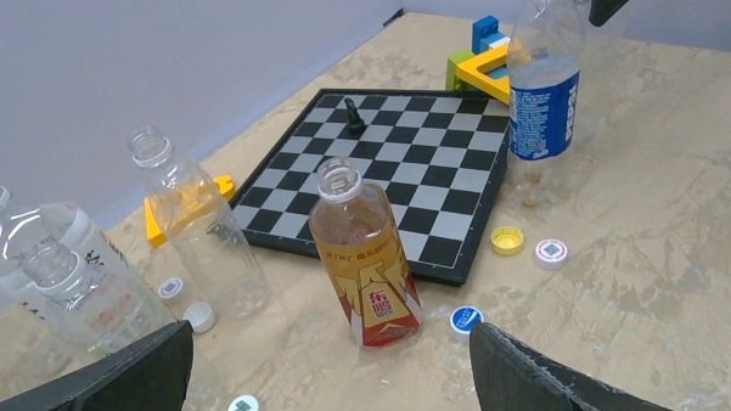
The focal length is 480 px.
If the amber-brown bottle at pixel 352,219 drifted to the left in the image, would it gain clearance from the yellow cap at pixel 506,237?

yes

If sunlight bounced off a mirror at the amber-brown bottle at pixel 352,219 and landed on the yellow cap at pixel 506,237, which way in the frame would the reflected light travel, right or left?

right

